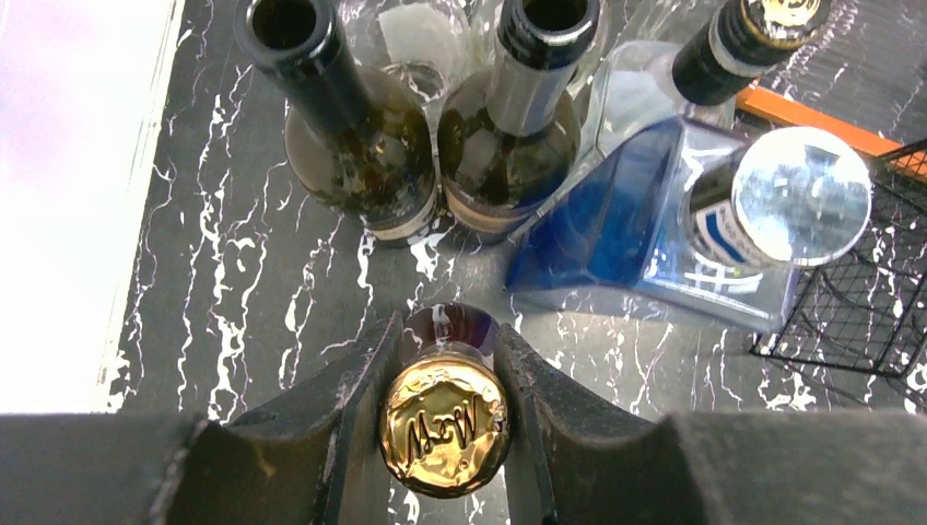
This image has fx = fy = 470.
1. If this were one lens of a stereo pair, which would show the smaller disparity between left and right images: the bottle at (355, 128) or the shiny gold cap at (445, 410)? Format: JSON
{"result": "the bottle"}
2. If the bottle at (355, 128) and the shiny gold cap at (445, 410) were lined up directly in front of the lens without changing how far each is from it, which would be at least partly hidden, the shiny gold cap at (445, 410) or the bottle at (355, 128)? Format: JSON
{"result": "the bottle"}
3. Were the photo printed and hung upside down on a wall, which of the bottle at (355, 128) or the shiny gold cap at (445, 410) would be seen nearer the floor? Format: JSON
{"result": "the bottle"}
